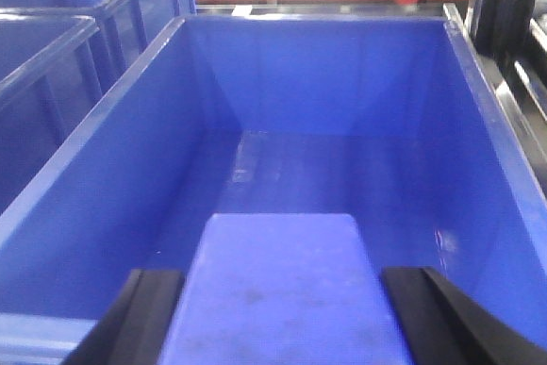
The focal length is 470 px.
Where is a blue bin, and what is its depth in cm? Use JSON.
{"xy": [377, 124], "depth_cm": 65.0}
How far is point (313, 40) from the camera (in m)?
0.595
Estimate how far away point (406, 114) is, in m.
0.637
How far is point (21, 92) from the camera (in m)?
0.473
